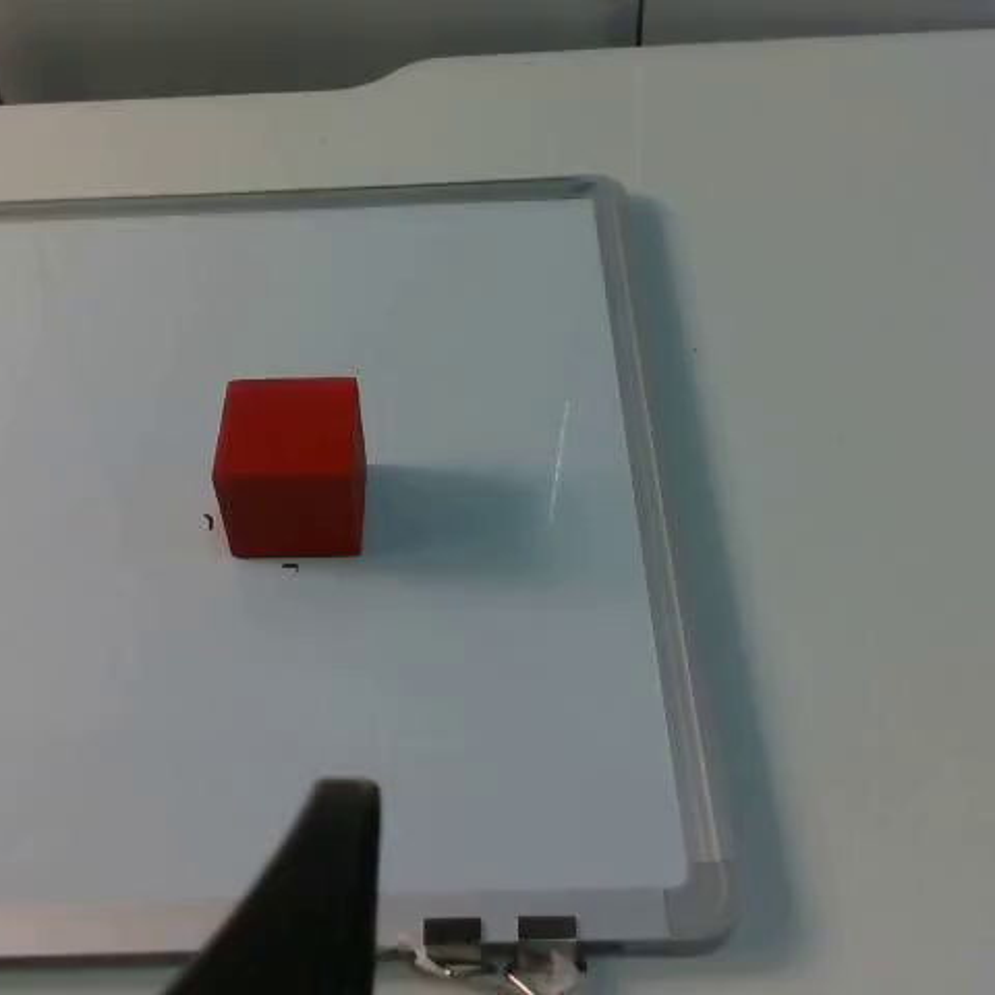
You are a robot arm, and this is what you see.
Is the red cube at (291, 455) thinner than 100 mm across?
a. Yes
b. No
a
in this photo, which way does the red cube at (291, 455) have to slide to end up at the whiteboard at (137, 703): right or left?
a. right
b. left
b
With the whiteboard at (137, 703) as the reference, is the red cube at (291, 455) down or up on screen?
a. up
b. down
a
